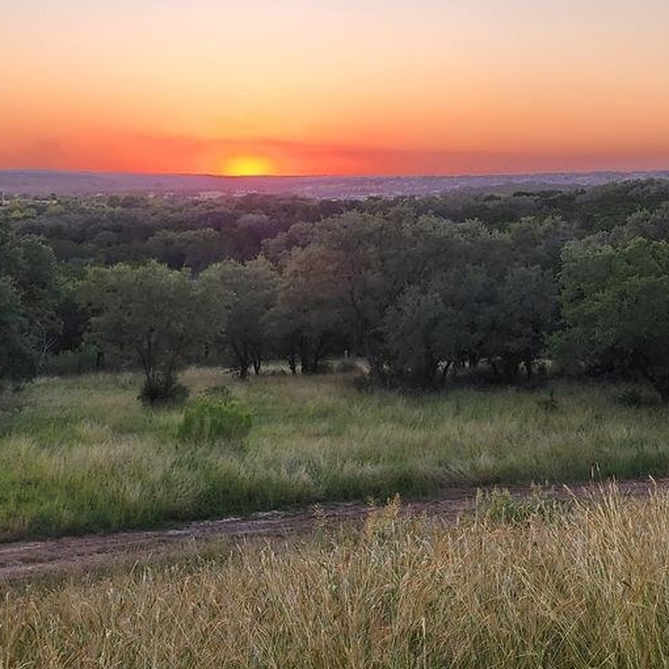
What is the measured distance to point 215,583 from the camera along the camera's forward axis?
21.8 feet

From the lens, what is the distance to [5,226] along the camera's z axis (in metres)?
34.9

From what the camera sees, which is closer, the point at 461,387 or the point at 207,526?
the point at 207,526

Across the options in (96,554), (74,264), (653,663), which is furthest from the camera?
(74,264)

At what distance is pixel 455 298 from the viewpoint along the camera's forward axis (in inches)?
1425

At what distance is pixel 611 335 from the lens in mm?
28959

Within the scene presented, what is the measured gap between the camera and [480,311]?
35652 millimetres

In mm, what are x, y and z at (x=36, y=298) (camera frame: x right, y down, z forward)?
(-11811, -1422, 36544)

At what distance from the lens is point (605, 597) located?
400 cm

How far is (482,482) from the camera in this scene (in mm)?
18213

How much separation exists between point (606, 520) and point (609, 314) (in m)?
24.9

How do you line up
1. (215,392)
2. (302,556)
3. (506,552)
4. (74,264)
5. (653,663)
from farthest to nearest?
(74,264) → (215,392) → (302,556) → (506,552) → (653,663)

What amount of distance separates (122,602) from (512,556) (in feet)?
8.54

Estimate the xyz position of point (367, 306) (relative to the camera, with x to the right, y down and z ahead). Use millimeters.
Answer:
(1347, -1217, 38970)

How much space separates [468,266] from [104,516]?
24.2m

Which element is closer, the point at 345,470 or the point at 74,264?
the point at 345,470

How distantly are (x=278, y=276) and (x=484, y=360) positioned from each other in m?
11.4

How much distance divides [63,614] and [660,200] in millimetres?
79700

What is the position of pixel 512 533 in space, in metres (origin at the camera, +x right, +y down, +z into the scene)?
(1.23, 1.37, 6.91)

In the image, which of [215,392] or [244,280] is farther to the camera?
[244,280]

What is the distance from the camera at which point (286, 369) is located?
53337 mm

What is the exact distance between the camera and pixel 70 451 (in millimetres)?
19751

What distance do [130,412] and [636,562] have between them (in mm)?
25909
